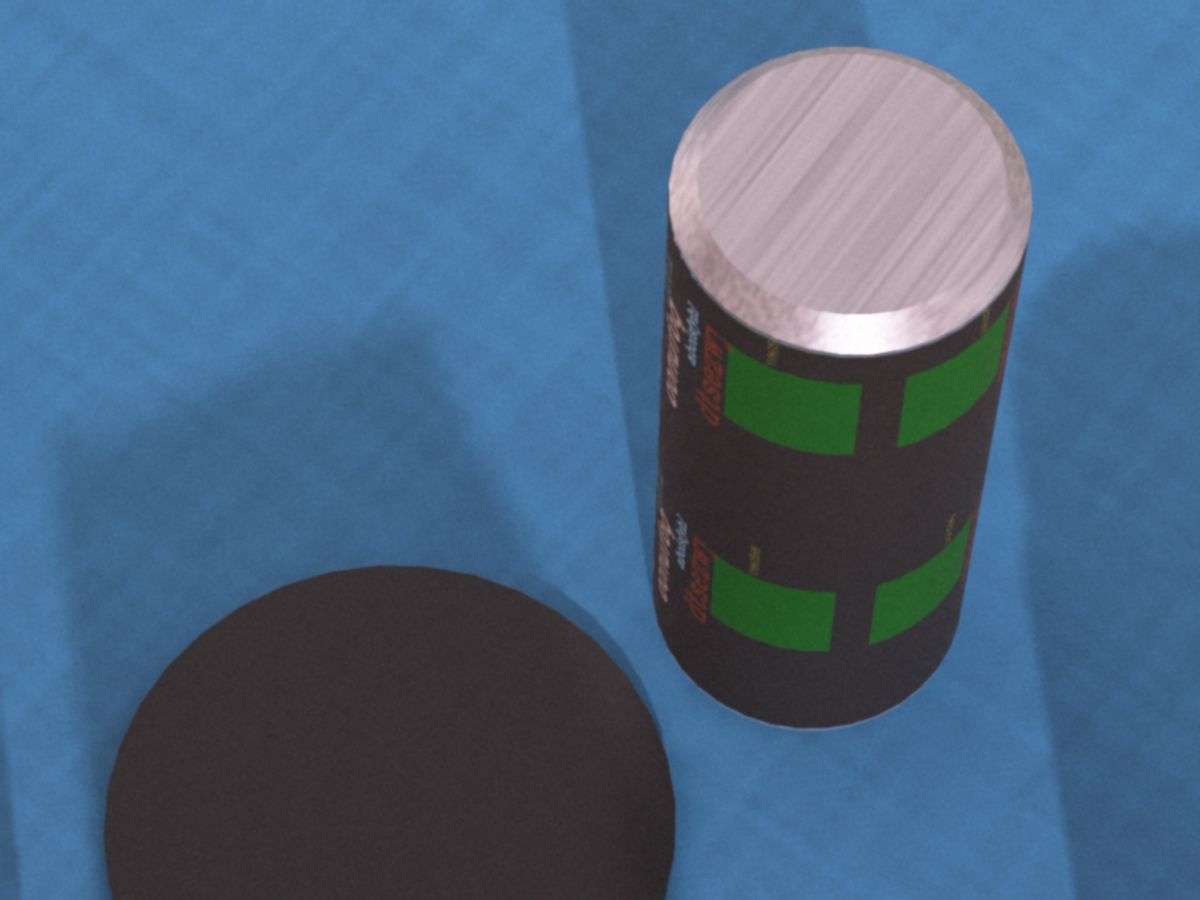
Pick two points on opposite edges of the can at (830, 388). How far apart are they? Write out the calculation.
True span ≈ 5.2 cm
Endpoints: (661, 358), (995, 418)
Apparent span = √((995 - 661)² + (418 - 358)²) = 339 px
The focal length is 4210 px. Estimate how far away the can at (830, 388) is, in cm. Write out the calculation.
Depth = focal length × true span / apparent span = 4210 × 5.2 / 339 = 64.6 cm
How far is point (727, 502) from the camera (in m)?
0.652
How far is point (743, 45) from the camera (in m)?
0.784
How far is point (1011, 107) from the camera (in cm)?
77.7
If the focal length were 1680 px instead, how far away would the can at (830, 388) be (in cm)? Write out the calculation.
Depth = focal length × true span / apparent span = 1680 × 5.2 / 339 = 25.8 cm
